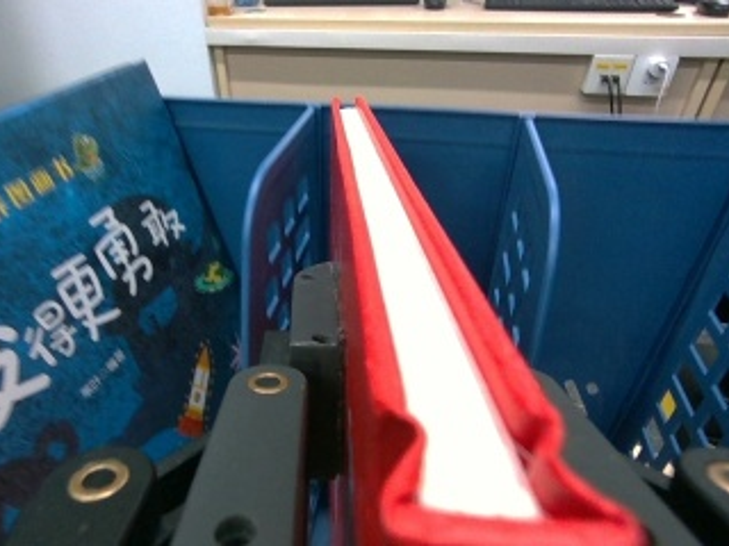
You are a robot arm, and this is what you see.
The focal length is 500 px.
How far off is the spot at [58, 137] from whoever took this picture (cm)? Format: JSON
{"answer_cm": 15.8}
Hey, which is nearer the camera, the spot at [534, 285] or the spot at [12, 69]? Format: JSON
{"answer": "spot at [534, 285]"}
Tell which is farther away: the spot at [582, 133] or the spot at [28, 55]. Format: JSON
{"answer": "spot at [28, 55]"}
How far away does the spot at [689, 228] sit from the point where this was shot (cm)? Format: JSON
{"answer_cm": 20.8}
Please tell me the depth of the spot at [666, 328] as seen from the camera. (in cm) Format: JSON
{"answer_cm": 23.4}
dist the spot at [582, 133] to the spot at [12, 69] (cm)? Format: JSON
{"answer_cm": 168.0}
